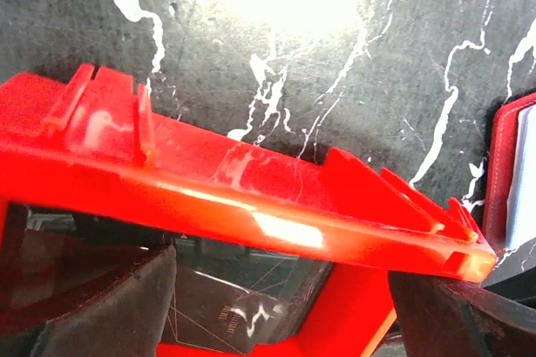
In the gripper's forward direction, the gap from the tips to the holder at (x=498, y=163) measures 6.5 cm.
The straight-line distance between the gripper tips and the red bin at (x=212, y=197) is 7.6 cm.
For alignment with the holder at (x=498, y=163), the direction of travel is right.
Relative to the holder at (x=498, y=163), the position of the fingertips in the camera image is lower.
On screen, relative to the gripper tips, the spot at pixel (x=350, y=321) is lower.
